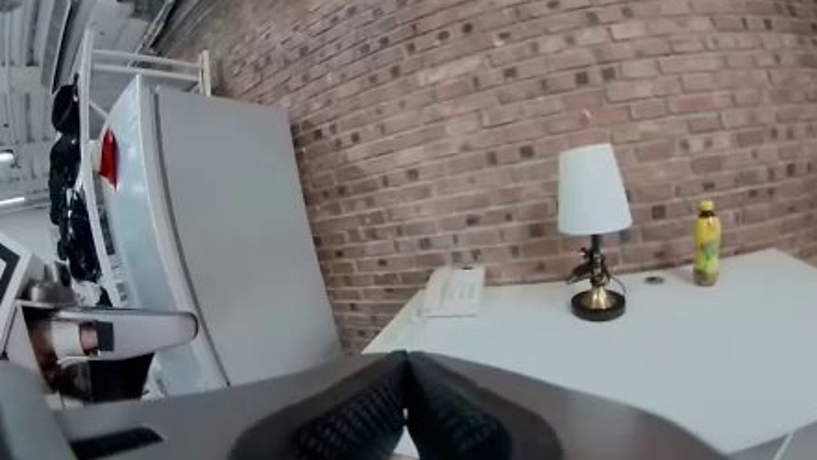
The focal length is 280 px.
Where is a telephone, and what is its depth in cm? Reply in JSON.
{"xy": [455, 289], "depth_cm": 79.1}
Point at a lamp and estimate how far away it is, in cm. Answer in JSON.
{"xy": [596, 207], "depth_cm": 49.5}
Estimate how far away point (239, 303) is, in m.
0.70
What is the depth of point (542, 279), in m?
0.81
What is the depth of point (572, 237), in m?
0.77
